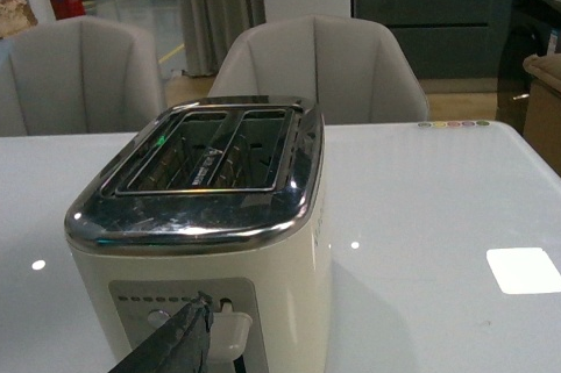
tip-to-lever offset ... 7.0 centimetres to the left, 12.3 centimetres down and 10.9 centimetres forward.
